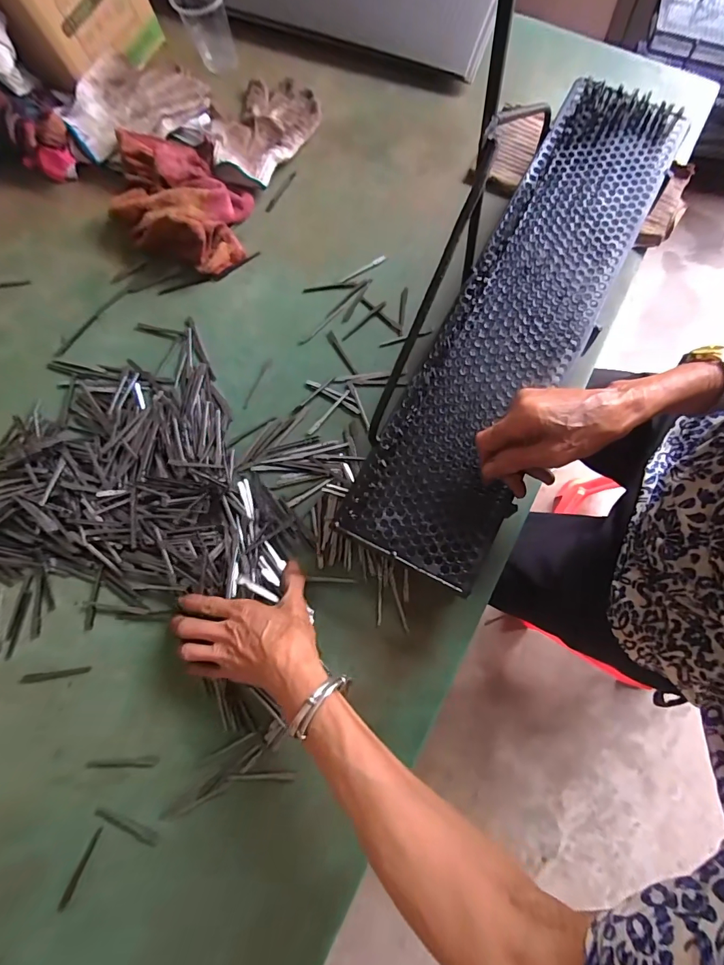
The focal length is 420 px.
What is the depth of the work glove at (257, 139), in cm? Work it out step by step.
Opposite edges: (294, 80), (215, 167)
Actual size ≈ 15.9 cm
Size in pixels = √((294 - 215)² + (167 - 80)²) = 118 px
Distance from the camera = focal length × actual size / size in pixels = 420 × 15.9 / 118 = 56.6 cm
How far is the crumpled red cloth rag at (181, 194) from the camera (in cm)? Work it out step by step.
Opposite edges: (112, 199), (246, 258)
Actual size ≈ 18.5 cm
Size in pixels = √((246 - 112)² + (258 - 199)²) = 146 px
Distance from the camera = focal length × actual size / size in pixels = 420 × 18.5 / 146 = 53.2 cm
